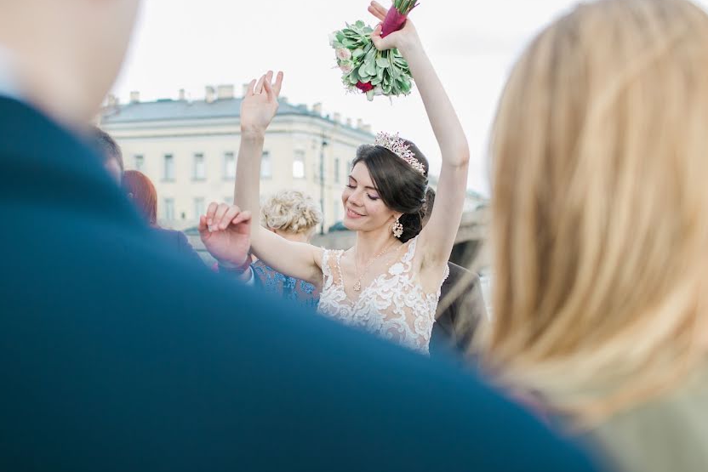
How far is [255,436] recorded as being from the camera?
362mm

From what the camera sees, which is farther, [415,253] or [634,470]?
[415,253]

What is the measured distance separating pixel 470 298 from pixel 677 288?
3540mm

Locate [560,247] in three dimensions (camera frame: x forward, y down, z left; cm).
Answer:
(91, 1, -24)

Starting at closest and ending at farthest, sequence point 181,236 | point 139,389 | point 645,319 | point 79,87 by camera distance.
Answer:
point 139,389
point 79,87
point 645,319
point 181,236

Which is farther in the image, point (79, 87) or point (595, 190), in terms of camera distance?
point (595, 190)

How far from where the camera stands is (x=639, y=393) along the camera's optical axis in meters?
0.80

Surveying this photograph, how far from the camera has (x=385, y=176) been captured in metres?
4.24

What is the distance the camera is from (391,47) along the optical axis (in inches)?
132

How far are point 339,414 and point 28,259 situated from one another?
16cm

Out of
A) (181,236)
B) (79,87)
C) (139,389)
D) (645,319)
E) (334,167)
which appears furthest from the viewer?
(334,167)

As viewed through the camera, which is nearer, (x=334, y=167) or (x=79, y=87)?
(x=79, y=87)

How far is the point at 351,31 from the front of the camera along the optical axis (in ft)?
12.3

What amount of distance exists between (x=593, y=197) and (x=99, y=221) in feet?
2.02

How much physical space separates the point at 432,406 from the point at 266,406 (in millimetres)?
81

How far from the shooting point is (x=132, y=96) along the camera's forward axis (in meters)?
53.0

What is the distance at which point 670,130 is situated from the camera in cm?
86

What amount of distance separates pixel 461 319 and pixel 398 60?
1.46 metres

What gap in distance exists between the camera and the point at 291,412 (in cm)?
37

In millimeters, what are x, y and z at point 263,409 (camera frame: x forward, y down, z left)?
(365, 80, 42)

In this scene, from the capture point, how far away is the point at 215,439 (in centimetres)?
36

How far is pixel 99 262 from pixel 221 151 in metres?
51.4

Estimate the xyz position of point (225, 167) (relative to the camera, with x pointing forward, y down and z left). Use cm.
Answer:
(5091, -437, 827)
